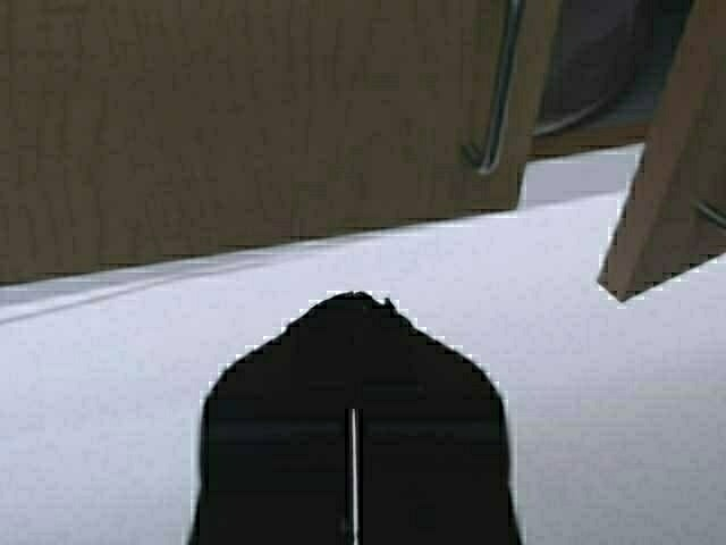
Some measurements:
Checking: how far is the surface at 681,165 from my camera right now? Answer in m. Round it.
0.36 m
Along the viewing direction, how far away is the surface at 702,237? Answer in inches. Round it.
16 in
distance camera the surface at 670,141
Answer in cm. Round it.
35 cm
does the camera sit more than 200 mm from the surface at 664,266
yes
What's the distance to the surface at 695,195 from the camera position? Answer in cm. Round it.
38 cm
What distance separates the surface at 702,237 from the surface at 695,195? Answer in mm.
37 mm
